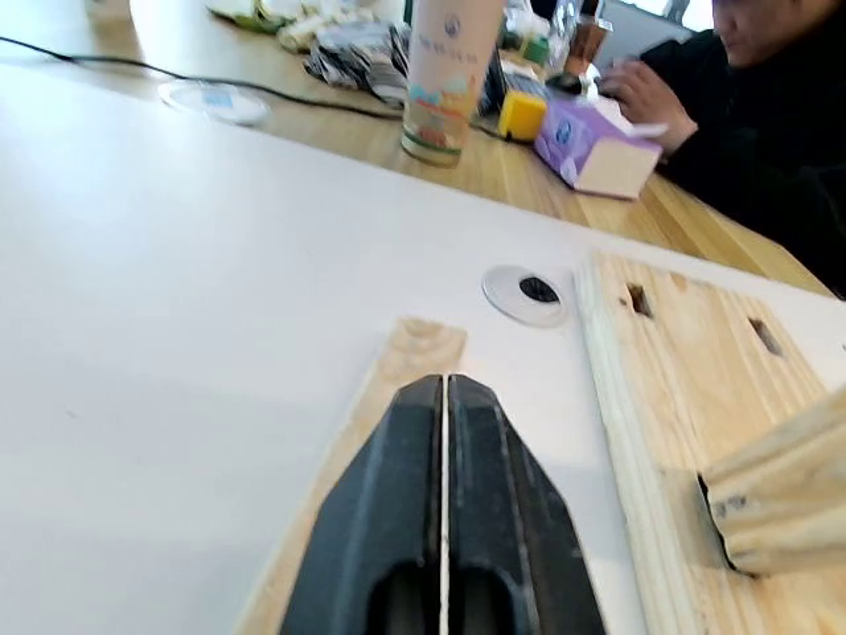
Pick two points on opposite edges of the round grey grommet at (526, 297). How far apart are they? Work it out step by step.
Real size: about 5.5 cm
Endpoints: (484, 276), (564, 316)
Apparent size = sqrt((564 - 484)^2 + (316 - 276)^2) = 89 px
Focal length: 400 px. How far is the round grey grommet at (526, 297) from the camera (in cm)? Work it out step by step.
Depth = focal length * real size / apparent size = 400 * 5.5 / 89 = 24.7 cm
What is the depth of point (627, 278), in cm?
25.7
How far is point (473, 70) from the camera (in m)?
0.343
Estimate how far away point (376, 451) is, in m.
0.066
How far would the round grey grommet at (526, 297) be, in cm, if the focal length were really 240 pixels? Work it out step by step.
Depth = focal length * real size / apparent size = 240 * 5.5 / 89 = 14.8 cm
